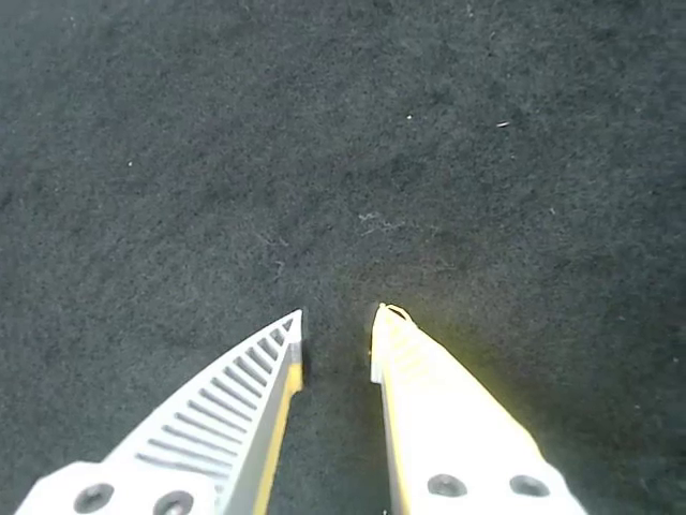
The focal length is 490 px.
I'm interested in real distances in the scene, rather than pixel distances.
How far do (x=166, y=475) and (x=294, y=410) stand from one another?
0.07 meters

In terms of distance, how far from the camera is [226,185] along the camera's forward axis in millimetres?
156

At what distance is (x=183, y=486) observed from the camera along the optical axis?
0.07 m

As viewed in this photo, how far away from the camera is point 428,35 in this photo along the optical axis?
153 mm

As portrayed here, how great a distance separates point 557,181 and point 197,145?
4.39 inches

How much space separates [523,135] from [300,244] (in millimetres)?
74

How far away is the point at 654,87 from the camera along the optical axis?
142mm

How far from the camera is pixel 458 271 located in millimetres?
142

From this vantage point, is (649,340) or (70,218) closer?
(649,340)

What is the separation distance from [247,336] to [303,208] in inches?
1.69

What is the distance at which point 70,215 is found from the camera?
6.43 inches

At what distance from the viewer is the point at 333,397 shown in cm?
14.4

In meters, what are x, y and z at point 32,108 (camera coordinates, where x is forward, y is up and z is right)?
(0.170, 0.050, -0.104)

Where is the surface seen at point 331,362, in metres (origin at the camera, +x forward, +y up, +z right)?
(0.145, -0.033, 0.000)

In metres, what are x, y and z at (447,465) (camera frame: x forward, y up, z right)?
(0.078, -0.034, 0.018)

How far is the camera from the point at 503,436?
0.08 metres

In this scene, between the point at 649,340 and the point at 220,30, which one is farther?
the point at 220,30

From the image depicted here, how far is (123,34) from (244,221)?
0.260 ft

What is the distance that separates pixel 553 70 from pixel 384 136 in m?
0.05

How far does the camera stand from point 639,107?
14.2cm
